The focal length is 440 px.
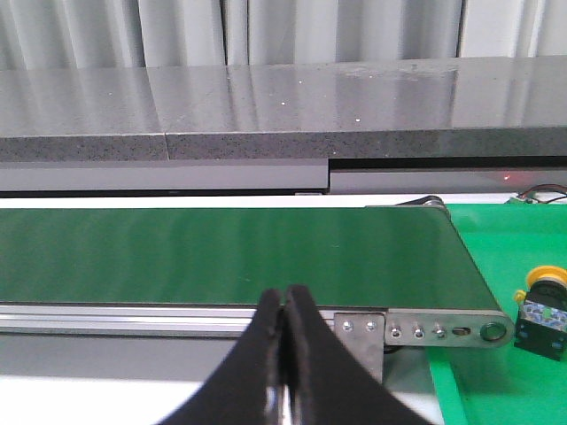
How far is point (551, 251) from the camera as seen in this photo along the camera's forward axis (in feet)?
1.530

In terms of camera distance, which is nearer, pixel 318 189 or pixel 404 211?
pixel 404 211

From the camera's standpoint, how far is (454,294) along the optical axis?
305 millimetres

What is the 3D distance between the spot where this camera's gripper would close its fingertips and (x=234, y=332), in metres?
0.210

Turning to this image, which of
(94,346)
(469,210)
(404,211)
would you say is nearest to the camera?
(94,346)

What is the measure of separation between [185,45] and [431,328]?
1057 mm

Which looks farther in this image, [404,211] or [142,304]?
[404,211]

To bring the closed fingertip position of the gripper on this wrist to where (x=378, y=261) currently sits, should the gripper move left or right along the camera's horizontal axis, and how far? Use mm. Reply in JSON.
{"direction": "right", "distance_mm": 75}

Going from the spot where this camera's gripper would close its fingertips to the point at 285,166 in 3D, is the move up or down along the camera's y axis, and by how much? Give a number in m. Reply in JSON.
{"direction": "up", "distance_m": 0.082}

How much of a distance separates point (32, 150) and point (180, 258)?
0.389 m

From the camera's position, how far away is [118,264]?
0.358 metres

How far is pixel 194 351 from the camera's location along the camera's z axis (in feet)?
1.192

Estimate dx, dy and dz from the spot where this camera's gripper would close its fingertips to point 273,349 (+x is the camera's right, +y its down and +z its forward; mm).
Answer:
(-4, -4, -33)

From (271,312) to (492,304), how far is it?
0.248 meters

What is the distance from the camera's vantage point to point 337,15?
41.99 inches

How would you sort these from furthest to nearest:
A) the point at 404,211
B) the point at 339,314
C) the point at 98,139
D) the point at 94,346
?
the point at 98,139, the point at 404,211, the point at 94,346, the point at 339,314

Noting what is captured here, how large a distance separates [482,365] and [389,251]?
108mm

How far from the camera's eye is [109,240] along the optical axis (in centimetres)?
39.4

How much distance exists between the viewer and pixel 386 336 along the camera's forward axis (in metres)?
0.296

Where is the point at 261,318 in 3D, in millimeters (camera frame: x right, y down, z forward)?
(-4, 25, 95)

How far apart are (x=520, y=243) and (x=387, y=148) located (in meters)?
0.194

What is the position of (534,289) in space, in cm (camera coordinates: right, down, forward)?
(21.3, 7.4, 37.0)

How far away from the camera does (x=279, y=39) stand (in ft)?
3.723

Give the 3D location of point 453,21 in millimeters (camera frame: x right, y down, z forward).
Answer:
(425, -445, 1084)

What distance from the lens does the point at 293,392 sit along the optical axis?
88mm

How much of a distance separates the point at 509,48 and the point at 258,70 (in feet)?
2.048

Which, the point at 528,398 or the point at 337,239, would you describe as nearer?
the point at 528,398
